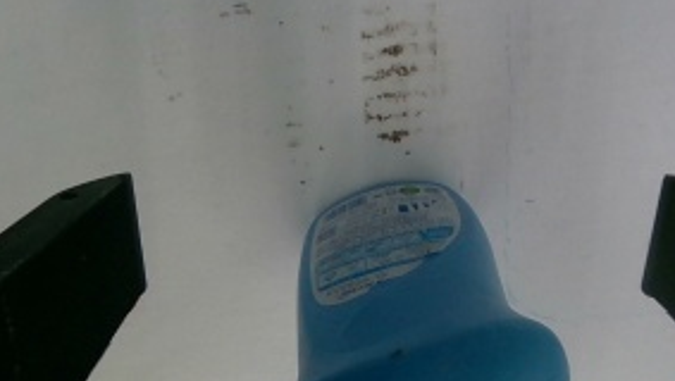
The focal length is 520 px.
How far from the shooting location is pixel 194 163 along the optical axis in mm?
284

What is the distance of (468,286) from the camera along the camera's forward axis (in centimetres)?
18.0

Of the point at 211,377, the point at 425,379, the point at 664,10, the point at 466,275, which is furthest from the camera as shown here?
the point at 211,377

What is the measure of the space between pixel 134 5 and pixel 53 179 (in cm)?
10.7

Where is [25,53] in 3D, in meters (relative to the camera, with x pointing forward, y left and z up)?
(0.268, 0.164, 0.072)

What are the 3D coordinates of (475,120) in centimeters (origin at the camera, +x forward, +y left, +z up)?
(27.6, -7.4, 3.8)

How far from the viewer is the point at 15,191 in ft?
0.951

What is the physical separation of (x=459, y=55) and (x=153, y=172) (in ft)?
0.578

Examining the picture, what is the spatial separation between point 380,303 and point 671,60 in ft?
0.698

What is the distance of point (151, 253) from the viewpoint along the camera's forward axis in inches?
11.79

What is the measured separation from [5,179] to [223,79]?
0.445 feet

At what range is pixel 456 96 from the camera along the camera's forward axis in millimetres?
272

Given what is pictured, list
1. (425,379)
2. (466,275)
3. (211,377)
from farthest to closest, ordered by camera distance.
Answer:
(211,377) > (466,275) > (425,379)

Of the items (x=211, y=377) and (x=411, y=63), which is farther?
(x=211, y=377)

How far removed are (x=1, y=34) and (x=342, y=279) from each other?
22.1 centimetres

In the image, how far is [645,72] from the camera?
26.7 centimetres

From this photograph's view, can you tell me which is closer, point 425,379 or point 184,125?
point 425,379

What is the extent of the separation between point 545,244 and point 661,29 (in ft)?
0.423

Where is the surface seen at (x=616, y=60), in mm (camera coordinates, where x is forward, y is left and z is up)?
(266, -146, 68)

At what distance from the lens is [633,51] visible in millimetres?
264

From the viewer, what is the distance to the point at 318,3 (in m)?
0.260

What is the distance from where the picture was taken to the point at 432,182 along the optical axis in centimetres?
28.5

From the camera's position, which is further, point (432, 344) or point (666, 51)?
point (666, 51)
